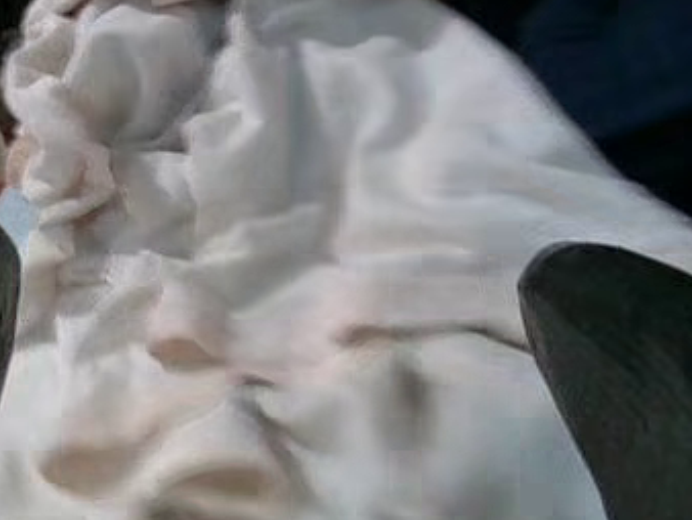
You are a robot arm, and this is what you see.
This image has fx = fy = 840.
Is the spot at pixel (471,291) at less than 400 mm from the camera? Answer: Yes
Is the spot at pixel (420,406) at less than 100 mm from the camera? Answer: No
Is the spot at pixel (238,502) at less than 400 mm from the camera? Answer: Yes
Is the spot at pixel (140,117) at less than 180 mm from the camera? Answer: No
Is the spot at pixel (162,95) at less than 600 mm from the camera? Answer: Yes
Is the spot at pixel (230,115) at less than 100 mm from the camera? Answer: No
